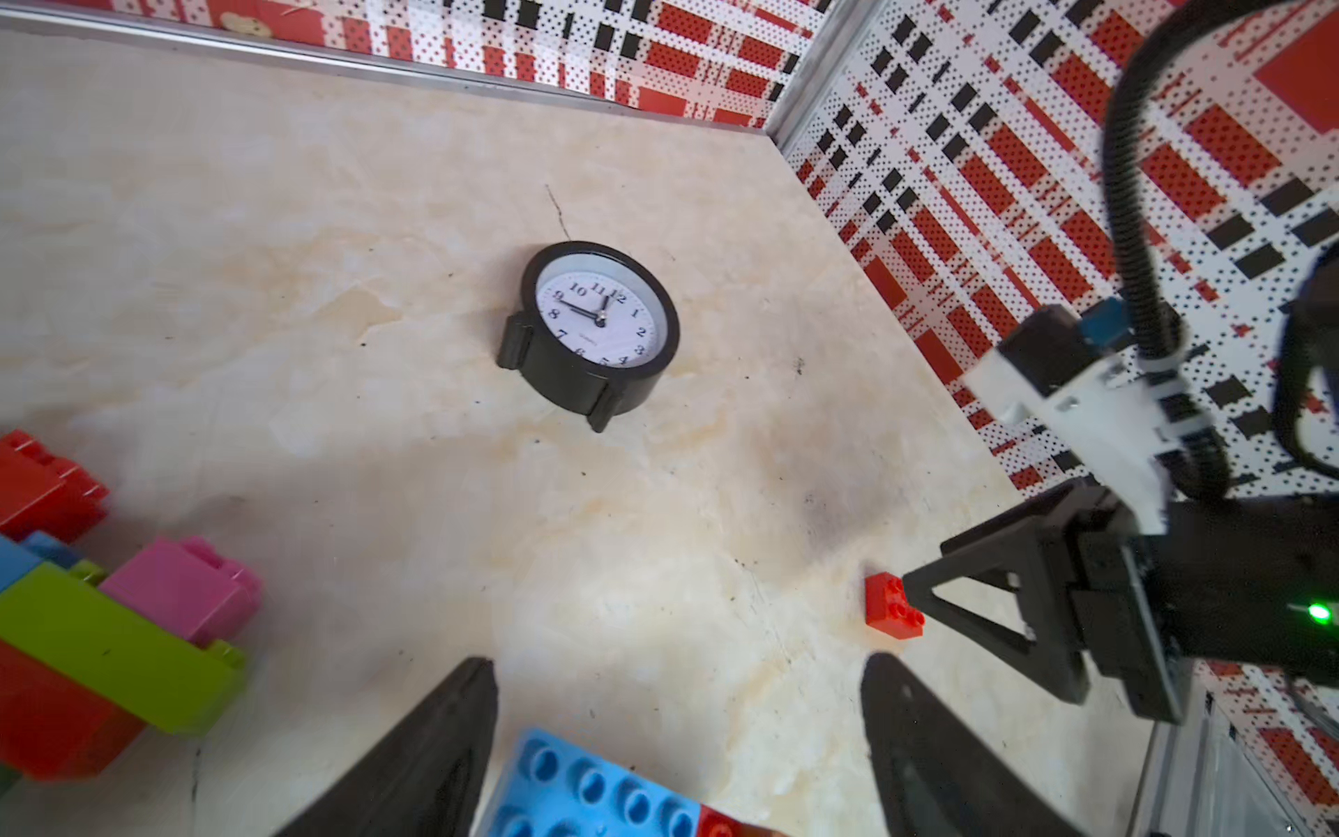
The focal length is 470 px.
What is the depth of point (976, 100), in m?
0.510
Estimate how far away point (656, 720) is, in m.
0.236
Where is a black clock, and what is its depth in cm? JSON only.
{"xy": [593, 329], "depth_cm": 30.0}
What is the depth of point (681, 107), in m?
0.582
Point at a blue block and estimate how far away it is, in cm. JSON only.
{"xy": [565, 794], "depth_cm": 14.2}
